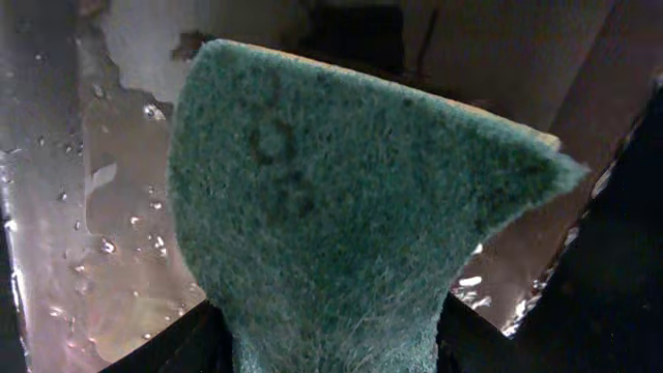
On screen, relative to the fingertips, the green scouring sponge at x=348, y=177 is higher.
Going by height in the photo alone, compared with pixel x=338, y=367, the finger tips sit higher.
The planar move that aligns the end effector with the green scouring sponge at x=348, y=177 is 0 centimetres to the right and 5 centimetres up.
